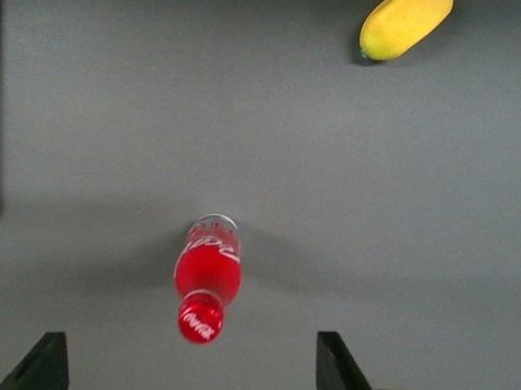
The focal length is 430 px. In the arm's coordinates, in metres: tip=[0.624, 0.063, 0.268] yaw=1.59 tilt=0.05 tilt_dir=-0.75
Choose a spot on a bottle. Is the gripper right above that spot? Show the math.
Bottle: pixel (207, 269)
Spot straight below the gripper: (214, 202)
Offset right in the image ≈ 0.000 m
Offset up in the image ≈ -0.022 m
Image right, in the arm's axes = (cos(yaw), sin(yaw)) = (cos(1.59), sin(1.59)) = (-0.019, 1.000)
Image up, in the arm's axes = (-sin(yaw), cos(yaw)) = (-1.000, -0.019)
Move = offset right · image right + offset up · image up = 0.000 · (-0.019, 1.000) + (-0.022) · (-1.000, -0.019) = (0.022, 0.000) m
New position = tip + move = (0.624, 0.063) + (0.022, 0.000) = (0.646, 0.063) m
Length of the move = √(0.022² + 0.000²) = 0.022 m
Lined up (within 0.02 m)? 0.022 ≥ 0.02, so no
